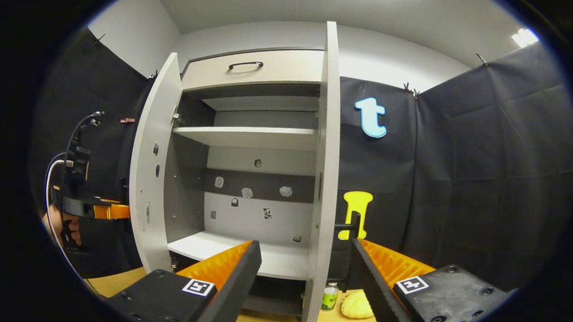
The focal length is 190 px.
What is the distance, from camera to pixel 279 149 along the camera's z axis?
0.318 meters

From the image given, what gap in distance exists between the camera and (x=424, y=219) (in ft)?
1.057

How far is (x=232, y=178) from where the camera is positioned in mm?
320

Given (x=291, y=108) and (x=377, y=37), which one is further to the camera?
(x=377, y=37)

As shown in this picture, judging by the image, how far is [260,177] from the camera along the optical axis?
316 mm

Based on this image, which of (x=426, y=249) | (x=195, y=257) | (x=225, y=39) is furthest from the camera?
(x=225, y=39)

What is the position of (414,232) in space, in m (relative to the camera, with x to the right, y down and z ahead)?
(0.304, 0.201, 0.338)

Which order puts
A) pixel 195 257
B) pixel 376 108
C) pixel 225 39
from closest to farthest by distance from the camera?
pixel 195 257, pixel 376 108, pixel 225 39

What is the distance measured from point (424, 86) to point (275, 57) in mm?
668

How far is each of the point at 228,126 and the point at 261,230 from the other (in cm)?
22.2

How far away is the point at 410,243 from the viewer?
13.27 inches

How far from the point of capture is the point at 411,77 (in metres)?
0.529

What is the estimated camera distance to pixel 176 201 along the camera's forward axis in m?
0.235

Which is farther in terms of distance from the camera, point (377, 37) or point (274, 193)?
point (377, 37)

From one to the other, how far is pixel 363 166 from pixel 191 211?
0.376m

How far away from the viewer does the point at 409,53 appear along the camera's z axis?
569 mm

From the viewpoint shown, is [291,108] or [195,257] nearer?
[195,257]

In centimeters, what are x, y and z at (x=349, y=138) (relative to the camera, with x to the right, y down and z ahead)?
(15.1, -6.0, 42.2)

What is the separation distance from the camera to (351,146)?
41.7 centimetres

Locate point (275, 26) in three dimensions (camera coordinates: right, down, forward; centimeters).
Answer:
(-7.1, -70.2, 64.5)

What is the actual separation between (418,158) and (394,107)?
17.7 centimetres

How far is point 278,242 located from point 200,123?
0.267 metres

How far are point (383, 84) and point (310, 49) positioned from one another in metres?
0.379
